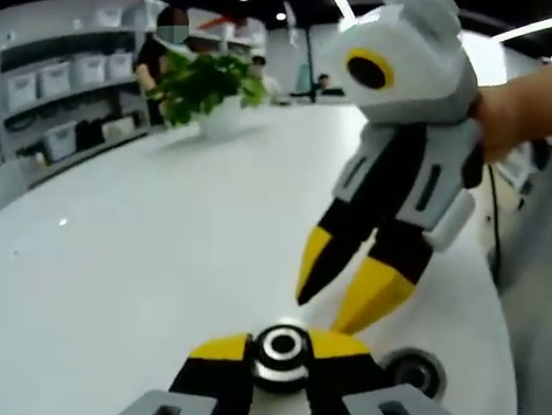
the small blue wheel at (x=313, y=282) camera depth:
No small blue wheel visible
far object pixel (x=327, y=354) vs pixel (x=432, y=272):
Pixel (x=432, y=272)
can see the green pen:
0
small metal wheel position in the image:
(x=284, y=355)
